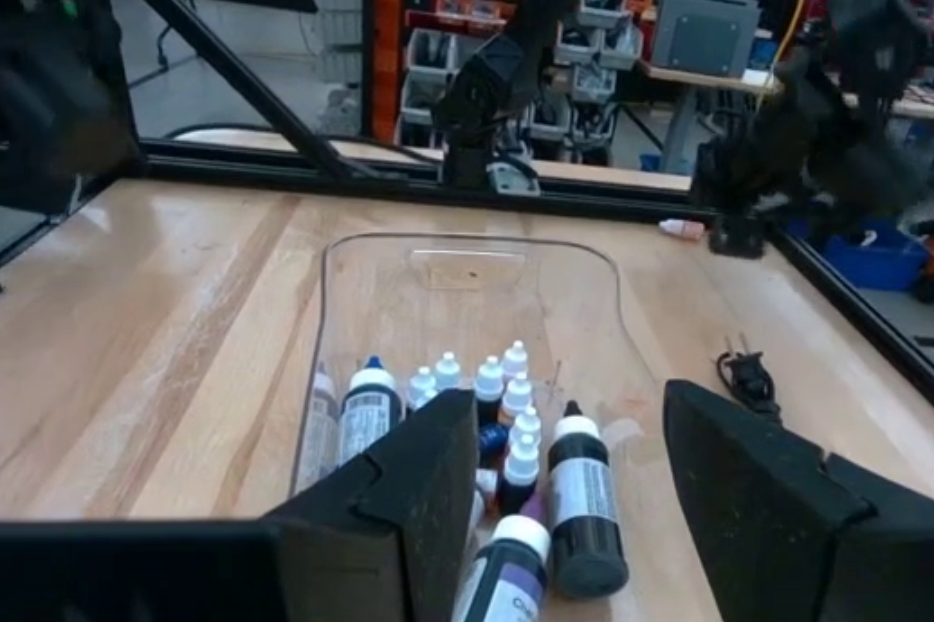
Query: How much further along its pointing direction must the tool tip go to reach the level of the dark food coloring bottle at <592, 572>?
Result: Approx. 10.1 cm.
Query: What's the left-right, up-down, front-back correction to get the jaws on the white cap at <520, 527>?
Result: It's 0.9 cm left, 12.7 cm down and 11.2 cm forward.
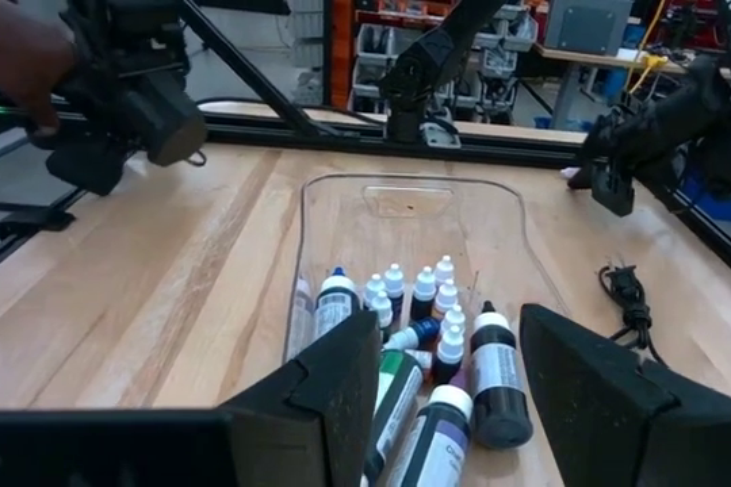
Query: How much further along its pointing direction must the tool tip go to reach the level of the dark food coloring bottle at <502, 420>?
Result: Approx. 10.2 cm.
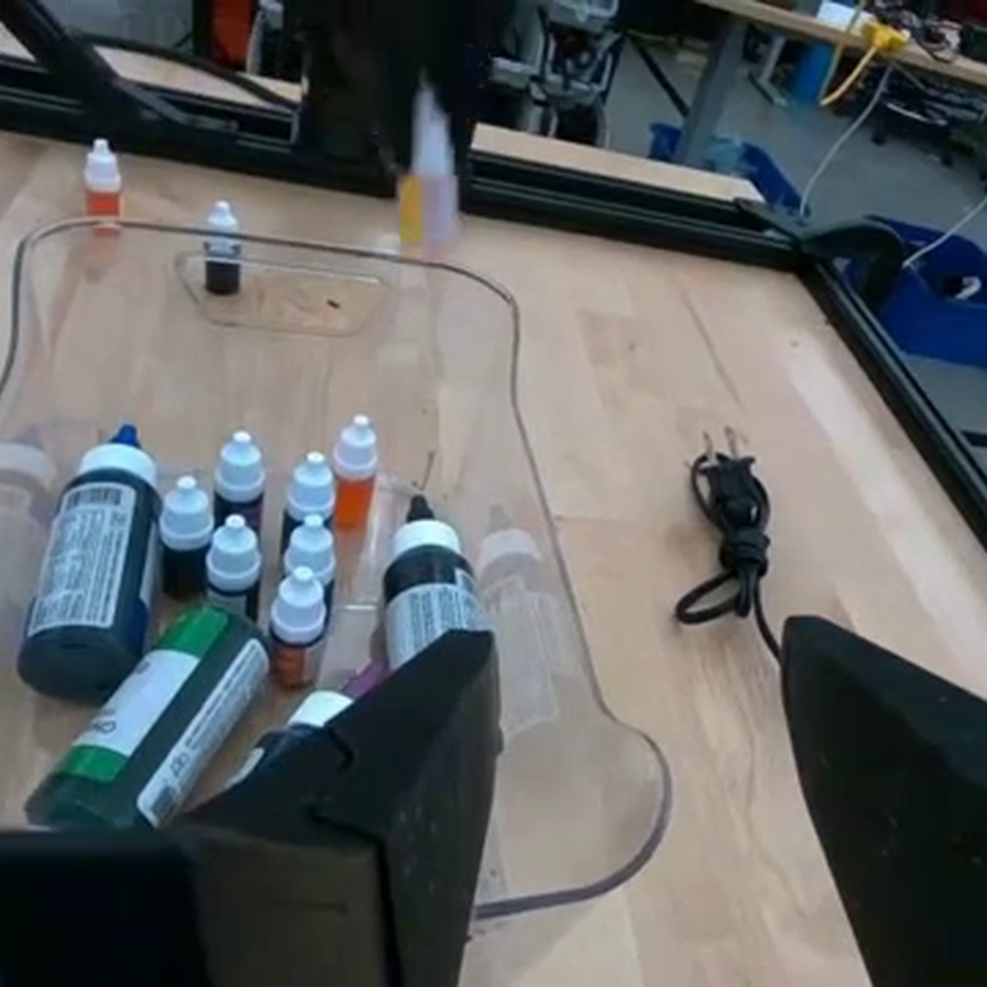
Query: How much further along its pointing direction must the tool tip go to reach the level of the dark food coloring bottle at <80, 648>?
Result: Approx. 13.7 cm.
